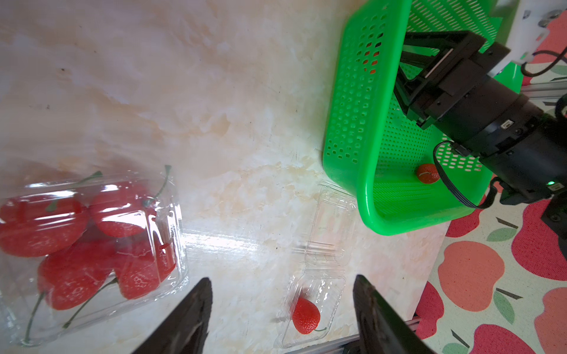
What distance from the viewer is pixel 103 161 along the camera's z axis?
0.152m

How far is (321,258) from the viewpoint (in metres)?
0.314

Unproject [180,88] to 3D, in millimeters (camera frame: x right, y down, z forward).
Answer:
(-84, -68, 168)

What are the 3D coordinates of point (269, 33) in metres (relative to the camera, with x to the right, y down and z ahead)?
(-0.010, -0.130, 0.196)

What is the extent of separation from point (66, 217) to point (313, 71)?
246 mm

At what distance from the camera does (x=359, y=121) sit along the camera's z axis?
0.648 feet

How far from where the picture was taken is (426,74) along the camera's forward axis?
17.6cm

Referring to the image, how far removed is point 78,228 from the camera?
0.426ft

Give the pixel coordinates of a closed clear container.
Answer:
(171, 245)

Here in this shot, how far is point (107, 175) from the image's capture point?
15.5 centimetres

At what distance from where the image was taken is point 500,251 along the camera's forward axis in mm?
558

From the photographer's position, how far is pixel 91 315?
169 millimetres

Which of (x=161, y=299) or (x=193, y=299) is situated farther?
(x=161, y=299)

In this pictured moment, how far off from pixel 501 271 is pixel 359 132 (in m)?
0.701

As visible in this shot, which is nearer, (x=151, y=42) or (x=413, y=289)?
(x=151, y=42)

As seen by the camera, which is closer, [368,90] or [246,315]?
[368,90]

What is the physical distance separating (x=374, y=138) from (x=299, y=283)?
23.3 cm

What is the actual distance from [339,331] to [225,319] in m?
0.270
